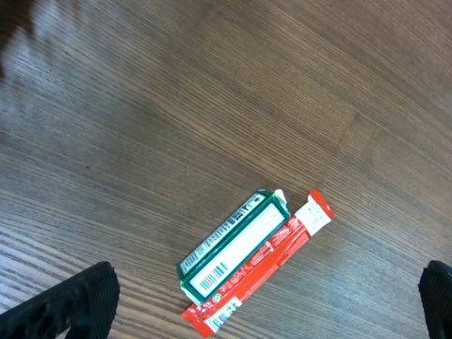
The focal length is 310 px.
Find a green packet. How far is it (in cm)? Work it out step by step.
Pixel: (242, 234)
Endpoints: (183, 291), (282, 193)
Apparent size = √((282 - 183)² + (291 - 193)²) = 139 px
Physical size ≈ 10.1 cm
Depth = focal length × physical size / apparent size = 310 × 10.1 / 139 = 22.5 cm
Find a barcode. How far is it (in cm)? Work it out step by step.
Pixel: (220, 269)
Endpoints: (203, 288), (226, 265)
Apparent size = √((226 - 203)² + (288 - 265)²) = 33 px
Physical size ≈ 2.2 cm
Depth = focal length × physical size / apparent size = 310 × 2.2 / 33 = 20.7 cm
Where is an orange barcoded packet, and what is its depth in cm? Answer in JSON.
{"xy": [206, 316], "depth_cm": 24.7}
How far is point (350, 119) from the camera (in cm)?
30.1
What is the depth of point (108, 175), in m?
0.227
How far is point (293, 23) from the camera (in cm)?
27.8
